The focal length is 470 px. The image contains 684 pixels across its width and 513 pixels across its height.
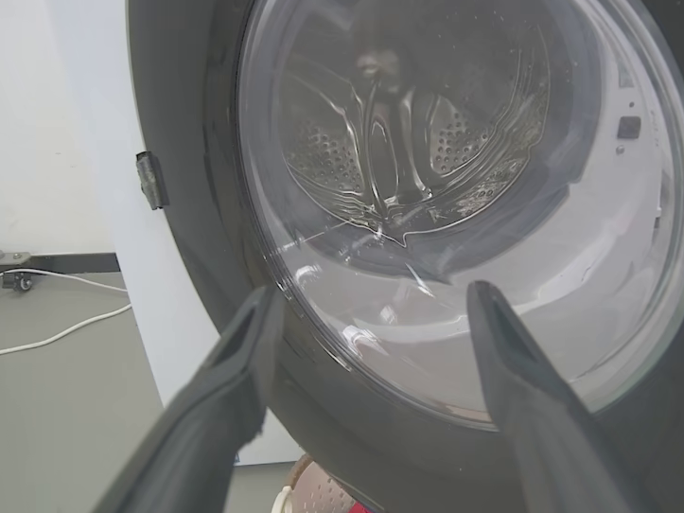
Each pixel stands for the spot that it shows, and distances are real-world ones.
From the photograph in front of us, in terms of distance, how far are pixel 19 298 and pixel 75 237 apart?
179mm

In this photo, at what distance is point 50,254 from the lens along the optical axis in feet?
3.774

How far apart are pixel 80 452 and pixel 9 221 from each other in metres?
0.630

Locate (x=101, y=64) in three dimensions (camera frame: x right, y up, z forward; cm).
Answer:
(-19.1, 15.3, 39.4)

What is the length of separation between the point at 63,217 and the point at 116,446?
594 millimetres

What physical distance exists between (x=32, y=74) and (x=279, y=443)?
2.750 feet

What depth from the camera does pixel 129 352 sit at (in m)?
0.924

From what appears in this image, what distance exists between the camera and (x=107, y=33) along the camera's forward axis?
38.2cm

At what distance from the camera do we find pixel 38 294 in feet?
3.664

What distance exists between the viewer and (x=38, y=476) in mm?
696

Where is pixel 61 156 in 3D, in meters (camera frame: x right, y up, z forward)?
(-0.578, 0.206, 1.024)

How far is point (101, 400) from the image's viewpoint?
0.819 meters

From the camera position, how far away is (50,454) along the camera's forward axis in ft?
2.393

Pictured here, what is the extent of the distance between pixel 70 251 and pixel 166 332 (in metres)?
0.761

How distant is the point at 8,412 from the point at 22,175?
0.506 metres

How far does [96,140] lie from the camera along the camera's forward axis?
42.4 cm

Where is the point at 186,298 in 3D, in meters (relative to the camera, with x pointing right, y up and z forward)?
(-0.161, -0.045, 0.506)

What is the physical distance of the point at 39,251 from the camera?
3.756 ft
